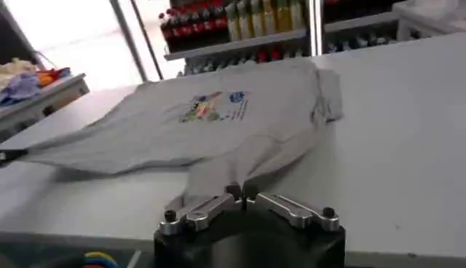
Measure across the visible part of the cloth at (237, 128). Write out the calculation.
Physical size ≈ 51.6 cm
Endpoints: (48, 164), (340, 109)
Apparent size = √((340 − 48)² + (164 − 109)²) = 297 px
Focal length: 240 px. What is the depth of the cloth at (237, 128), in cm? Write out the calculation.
Distance from the camera = focal length × physical size ÷ apparent size = 240 × 51.6 ÷ 297 = 41.7 cm
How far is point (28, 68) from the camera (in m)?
1.24
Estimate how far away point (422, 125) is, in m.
0.33
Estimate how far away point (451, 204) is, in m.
0.23
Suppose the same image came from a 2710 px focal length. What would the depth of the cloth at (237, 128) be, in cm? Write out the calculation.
Distance from the camera = focal length × physical size ÷ apparent size = 2710 × 51.6 ÷ 297 = 470.8 cm
